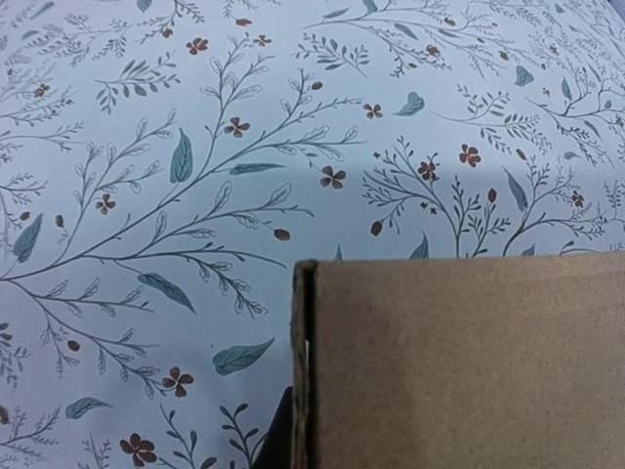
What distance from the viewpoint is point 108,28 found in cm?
20.0

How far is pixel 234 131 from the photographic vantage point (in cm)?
18.2

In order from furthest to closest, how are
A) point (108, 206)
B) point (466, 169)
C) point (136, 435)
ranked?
point (466, 169), point (108, 206), point (136, 435)

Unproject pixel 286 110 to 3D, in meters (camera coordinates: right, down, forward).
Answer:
(-0.014, -0.070, 0.189)

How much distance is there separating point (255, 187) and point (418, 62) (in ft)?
0.498

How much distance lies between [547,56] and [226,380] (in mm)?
384

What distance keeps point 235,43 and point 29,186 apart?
0.551ft

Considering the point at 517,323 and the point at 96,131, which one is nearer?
the point at 517,323

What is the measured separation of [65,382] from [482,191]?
26.6 cm

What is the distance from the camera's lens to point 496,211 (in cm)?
18.4

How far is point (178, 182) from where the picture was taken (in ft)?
0.558

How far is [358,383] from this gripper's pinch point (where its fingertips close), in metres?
0.057

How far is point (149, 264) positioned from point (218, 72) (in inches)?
4.97

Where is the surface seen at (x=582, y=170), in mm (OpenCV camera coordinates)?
(222, -48, 206)

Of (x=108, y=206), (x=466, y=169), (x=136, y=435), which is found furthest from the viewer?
(x=466, y=169)

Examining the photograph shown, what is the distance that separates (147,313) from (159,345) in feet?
0.056

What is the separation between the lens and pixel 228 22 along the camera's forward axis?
20.8 centimetres

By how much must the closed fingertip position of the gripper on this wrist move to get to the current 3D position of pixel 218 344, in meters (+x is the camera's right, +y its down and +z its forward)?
(-0.044, 0.002, 0.057)

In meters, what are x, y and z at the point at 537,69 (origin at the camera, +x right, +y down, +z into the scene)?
(0.210, -0.147, 0.233)

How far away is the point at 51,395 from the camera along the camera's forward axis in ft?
0.424

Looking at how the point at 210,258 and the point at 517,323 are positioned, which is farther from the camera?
the point at 210,258

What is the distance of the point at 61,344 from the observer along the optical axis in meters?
0.138

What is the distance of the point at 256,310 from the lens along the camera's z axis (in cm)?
15.6

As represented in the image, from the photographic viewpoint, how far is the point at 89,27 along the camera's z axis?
20.0 centimetres

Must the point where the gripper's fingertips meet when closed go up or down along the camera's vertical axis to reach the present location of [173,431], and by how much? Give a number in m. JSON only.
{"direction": "down", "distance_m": 0.046}

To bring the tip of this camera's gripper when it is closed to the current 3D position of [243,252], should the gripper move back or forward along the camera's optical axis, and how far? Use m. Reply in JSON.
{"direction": "forward", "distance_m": 0.070}
